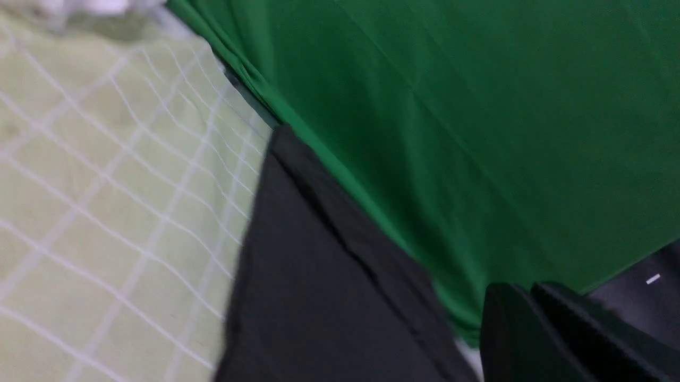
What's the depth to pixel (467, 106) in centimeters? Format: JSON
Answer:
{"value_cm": 66.0}
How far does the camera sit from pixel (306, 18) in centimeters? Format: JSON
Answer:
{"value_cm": 59.4}
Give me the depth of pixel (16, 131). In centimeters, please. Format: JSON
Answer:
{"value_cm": 26.0}
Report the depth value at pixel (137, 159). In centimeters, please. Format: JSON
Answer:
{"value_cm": 33.3}
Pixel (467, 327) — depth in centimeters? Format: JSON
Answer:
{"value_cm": 85.7}
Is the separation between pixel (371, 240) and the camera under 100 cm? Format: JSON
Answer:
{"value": true}
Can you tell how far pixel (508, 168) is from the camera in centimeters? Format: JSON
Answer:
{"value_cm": 71.0}
